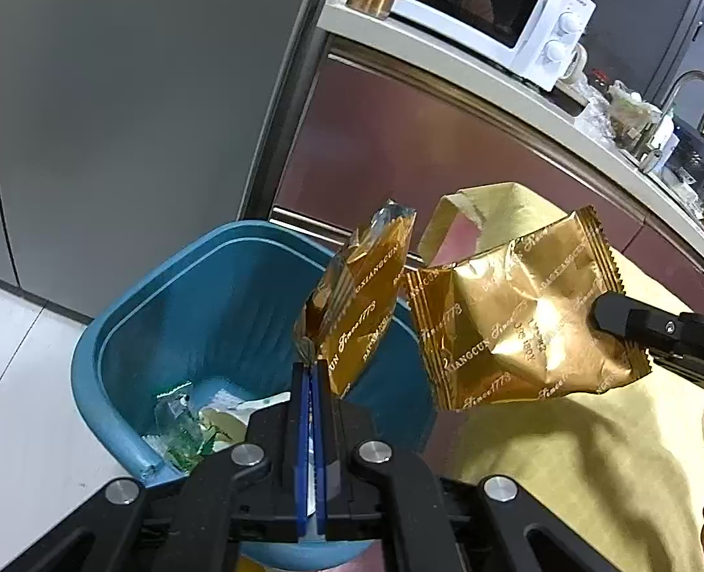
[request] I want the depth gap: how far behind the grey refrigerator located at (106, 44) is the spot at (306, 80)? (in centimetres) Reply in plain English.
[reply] The spot at (306, 80) is farther by 16.1 cm.
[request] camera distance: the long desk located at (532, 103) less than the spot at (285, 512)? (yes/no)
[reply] no
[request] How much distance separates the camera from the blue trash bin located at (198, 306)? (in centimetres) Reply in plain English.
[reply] About 29.3 cm.
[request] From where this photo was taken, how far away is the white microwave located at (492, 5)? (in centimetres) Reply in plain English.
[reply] 61.1 cm, roughly.
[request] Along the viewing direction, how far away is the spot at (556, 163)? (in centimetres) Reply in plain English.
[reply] 63.0 cm from the camera.
